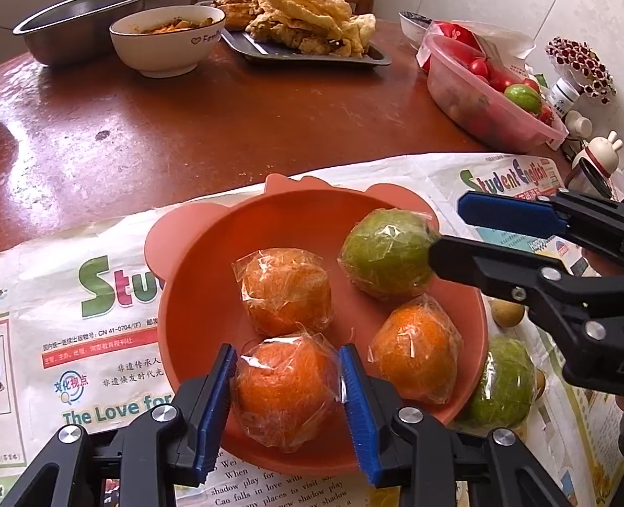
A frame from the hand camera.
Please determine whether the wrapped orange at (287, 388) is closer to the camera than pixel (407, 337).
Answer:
Yes
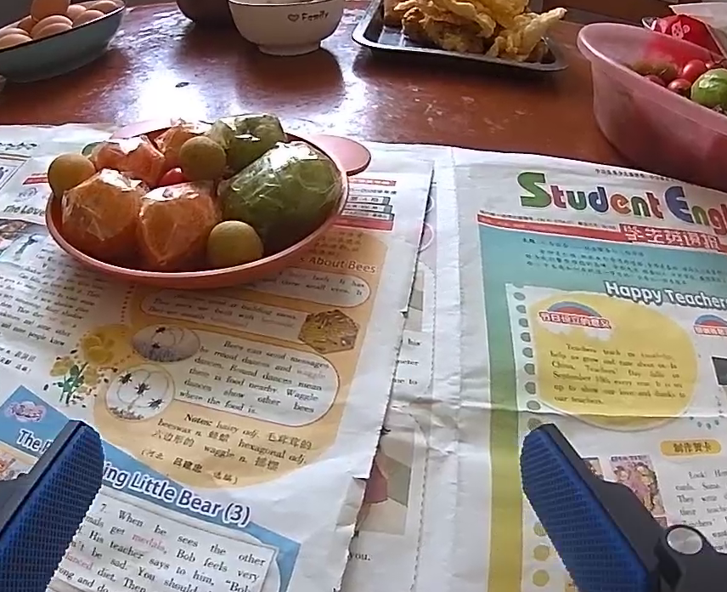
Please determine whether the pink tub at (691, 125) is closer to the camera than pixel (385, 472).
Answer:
No
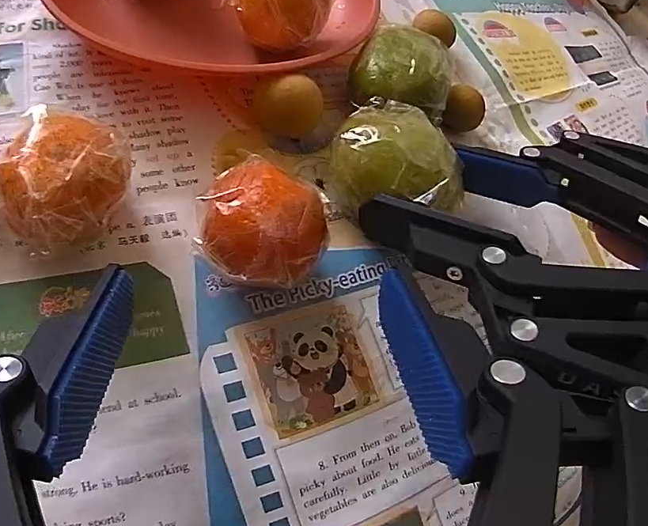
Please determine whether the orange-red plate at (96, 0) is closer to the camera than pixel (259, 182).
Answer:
No
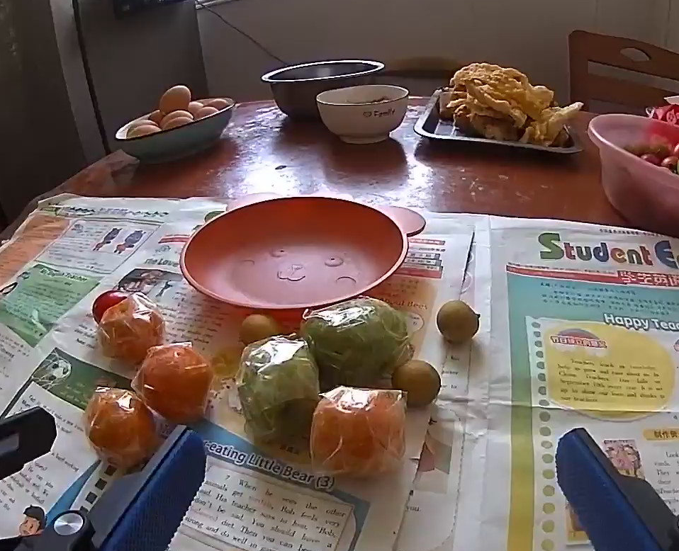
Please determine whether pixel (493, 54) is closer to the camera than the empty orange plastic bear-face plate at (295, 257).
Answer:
No
